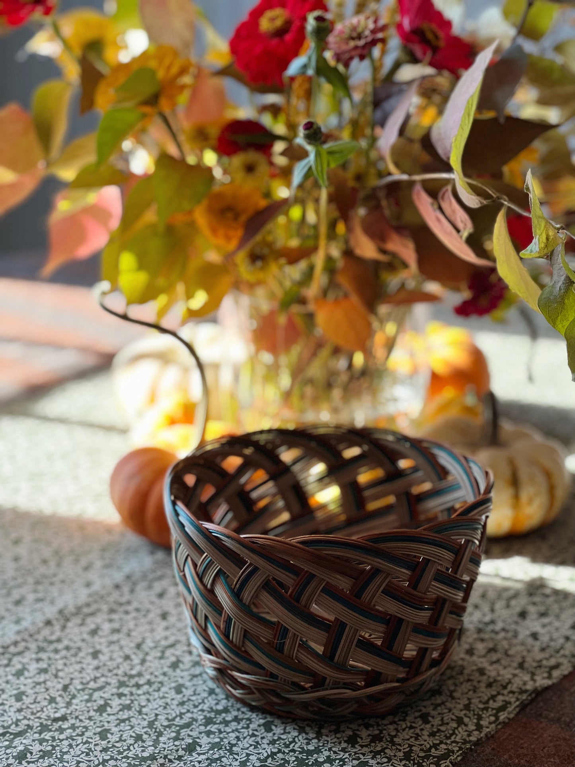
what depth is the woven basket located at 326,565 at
about 56.8 cm
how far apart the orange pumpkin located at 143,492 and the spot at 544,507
about 25.8 cm
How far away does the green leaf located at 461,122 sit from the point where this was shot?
about 55.7 cm
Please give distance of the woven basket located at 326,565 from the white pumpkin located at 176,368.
about 48.5 cm
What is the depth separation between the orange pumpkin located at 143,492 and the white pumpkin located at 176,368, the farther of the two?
about 23.7 cm
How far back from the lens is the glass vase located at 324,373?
about 82.2 cm
